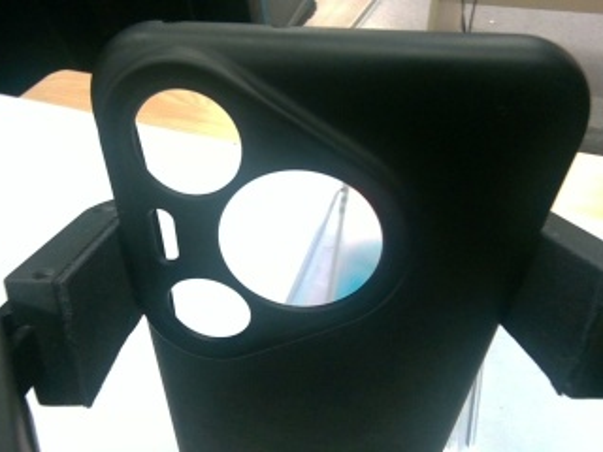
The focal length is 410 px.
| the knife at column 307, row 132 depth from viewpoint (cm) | No knife in view |
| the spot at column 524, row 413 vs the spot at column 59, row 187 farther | spot at column 59, row 187 |
